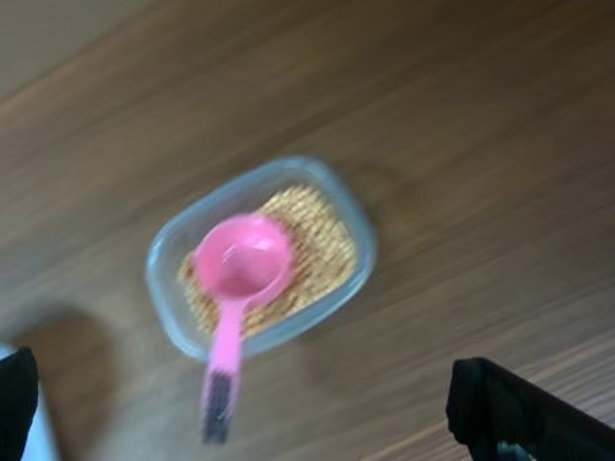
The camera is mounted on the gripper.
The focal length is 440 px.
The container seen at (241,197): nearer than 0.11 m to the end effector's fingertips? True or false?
False
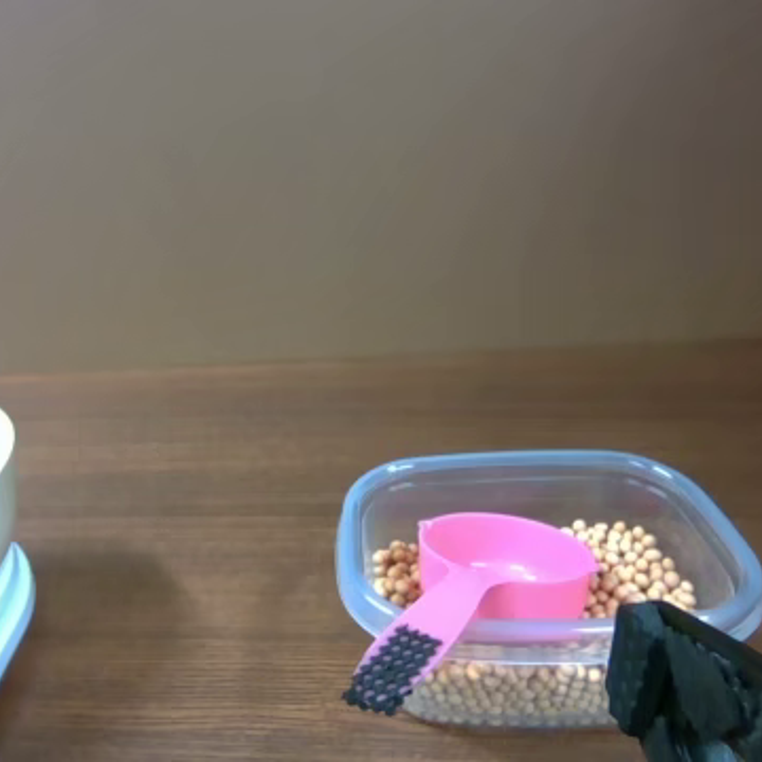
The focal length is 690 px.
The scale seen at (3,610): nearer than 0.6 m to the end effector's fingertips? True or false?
True
